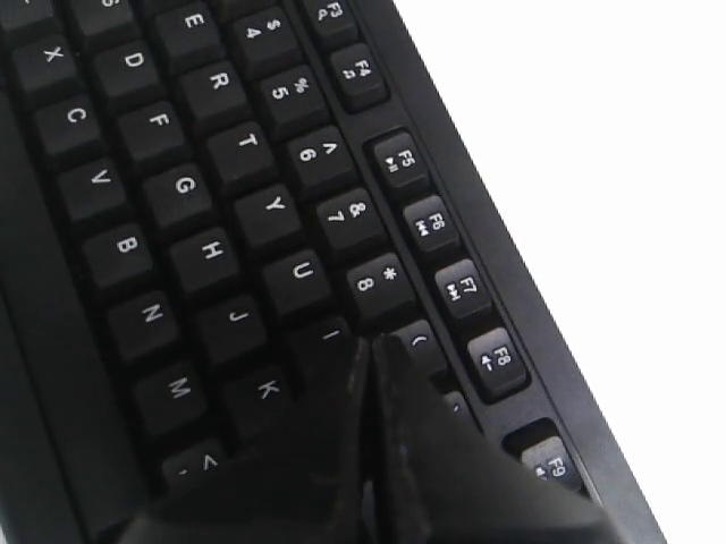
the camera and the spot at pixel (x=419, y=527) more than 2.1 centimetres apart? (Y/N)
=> Y
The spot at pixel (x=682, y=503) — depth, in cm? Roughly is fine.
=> 16 centimetres
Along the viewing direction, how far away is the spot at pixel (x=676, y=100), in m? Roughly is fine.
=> 0.19 metres
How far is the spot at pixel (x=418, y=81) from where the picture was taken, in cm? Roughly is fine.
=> 16 centimetres
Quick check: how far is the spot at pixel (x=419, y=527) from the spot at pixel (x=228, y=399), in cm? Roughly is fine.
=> 9 centimetres
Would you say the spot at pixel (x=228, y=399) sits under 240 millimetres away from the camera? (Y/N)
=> Y
